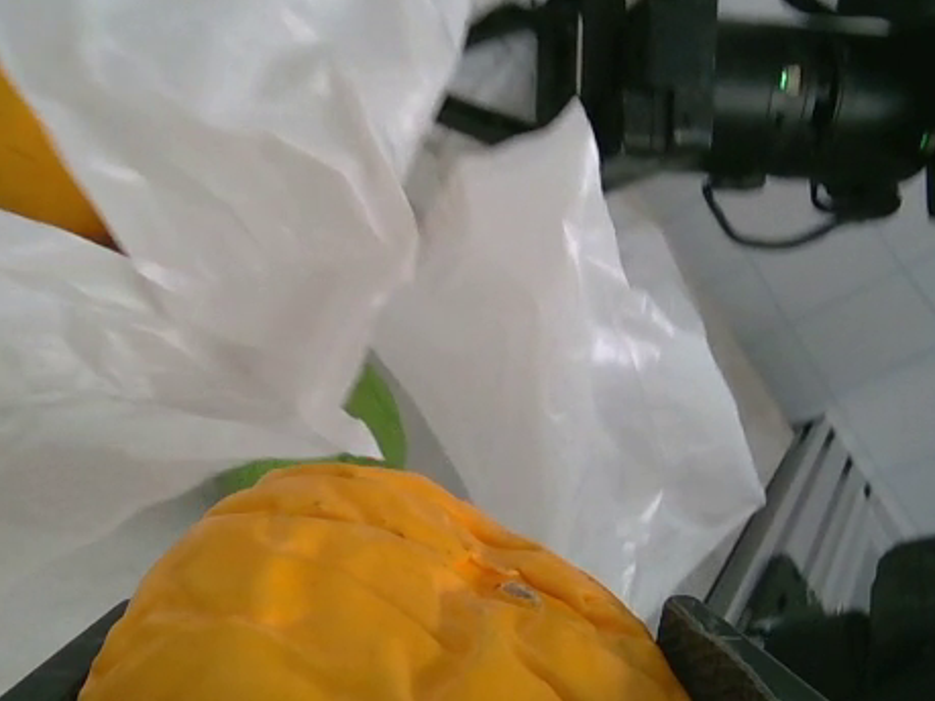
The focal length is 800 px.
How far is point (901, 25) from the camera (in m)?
0.260
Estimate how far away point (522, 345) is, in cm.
18.3
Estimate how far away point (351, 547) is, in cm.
8.2
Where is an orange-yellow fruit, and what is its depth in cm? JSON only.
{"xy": [351, 667], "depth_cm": 7.0}
